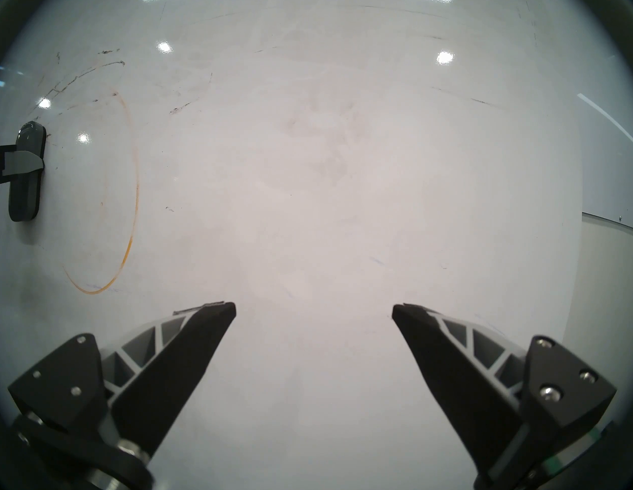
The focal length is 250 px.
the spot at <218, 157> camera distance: 21.7 centimeters.
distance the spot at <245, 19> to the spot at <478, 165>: 26.8 centimeters.
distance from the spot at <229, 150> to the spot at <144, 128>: 9.6 centimeters.
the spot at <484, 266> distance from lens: 21.5 centimeters.
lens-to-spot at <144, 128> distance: 21.7 centimeters.
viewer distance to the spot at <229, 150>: 21.6 centimeters.
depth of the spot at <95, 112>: 21.6 centimeters.
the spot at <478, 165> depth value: 21.0 centimeters.
